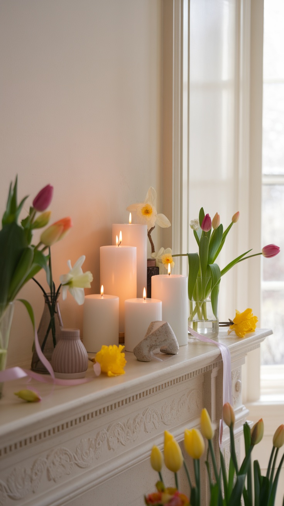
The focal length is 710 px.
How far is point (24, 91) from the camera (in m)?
1.252
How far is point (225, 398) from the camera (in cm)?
141.0
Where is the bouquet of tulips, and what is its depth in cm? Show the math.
Location: (208, 264)
Opposite edges: (193, 319), (235, 212)
Apparent span = sqrt((235 - 193)**2 + (319 - 212)**2) = 115 px
True span ~ 23.9 cm
Distance = focal length * true span / apparent span = 710 * 23.9 / 115 = 147.6 cm
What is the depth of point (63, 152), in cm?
133.7
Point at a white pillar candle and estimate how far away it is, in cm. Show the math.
Location: (119, 274)
Opposite edges: (116, 246), (123, 331)
Apparent span = sqrt((123 - 116)**2 + (331 - 246)**2) = 85 px
True span ~ 16.6 cm
Distance = focal length * true span / apparent span = 710 * 16.6 / 85 = 138.7 cm
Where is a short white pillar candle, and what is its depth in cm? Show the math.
Location: (173, 302)
Opposite edges: (165, 274), (185, 344)
Apparent span = sqrt((185 - 165)**2 + (344 - 274)**2) = 73 px
True span ~ 14.0 cm
Distance = focal length * true span / apparent span = 710 * 14.0 / 73 = 136.2 cm
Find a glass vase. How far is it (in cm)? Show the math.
Location: (47, 333)
Opposite edges: (40, 372), (58, 293)
Apparent span = sqrt((58 - 40)**2 + (372 - 293)**2) = 81 px
True span ~ 14.0 cm
Distance = focal length * true span / apparent span = 710 * 14.0 / 81 = 122.7 cm
